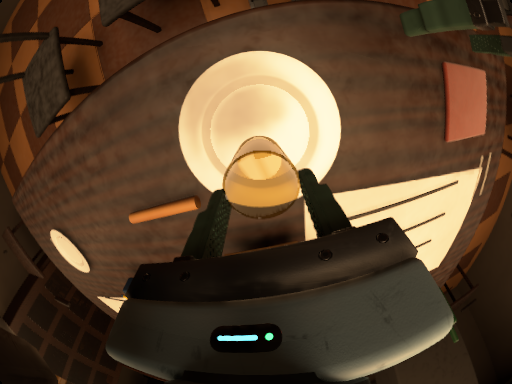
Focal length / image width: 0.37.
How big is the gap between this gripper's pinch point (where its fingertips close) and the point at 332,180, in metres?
0.227

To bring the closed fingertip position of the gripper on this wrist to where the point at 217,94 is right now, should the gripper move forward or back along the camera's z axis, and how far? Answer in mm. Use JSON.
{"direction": "forward", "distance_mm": 101}

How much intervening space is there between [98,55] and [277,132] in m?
1.439

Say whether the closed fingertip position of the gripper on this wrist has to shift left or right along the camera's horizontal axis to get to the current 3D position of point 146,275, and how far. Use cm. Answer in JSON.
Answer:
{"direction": "left", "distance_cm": 5.2}

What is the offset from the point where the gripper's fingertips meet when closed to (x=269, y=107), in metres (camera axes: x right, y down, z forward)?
(0.015, -0.126, 0.117)

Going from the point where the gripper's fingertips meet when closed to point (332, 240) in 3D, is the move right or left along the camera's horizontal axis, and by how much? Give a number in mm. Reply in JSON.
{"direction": "right", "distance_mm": 20}

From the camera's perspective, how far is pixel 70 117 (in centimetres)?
26.2

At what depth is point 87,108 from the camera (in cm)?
25.8

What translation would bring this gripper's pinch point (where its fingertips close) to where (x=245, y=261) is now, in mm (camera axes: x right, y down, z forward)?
(-9, 26, -89)

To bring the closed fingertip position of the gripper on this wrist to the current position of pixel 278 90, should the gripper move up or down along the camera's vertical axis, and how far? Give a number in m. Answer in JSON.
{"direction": "up", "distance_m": 0.149}

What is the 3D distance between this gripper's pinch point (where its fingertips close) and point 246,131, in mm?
166

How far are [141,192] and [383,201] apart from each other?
514 mm

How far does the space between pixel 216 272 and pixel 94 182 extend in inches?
18.49

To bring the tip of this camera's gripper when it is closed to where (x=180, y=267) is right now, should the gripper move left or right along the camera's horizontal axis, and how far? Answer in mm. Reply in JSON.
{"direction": "left", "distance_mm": 36}

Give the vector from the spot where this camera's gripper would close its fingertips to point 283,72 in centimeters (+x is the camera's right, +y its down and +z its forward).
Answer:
(3.4, -16.8, 8.2)

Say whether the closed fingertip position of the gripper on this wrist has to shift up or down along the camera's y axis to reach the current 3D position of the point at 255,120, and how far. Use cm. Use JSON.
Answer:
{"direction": "up", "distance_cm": 10.8}

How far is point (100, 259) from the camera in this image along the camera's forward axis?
1.639 ft

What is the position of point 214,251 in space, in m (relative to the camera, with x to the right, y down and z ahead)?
(-0.024, 0.034, 0.104)

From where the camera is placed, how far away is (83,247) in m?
0.478

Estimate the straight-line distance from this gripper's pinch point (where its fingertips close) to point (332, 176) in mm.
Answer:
223
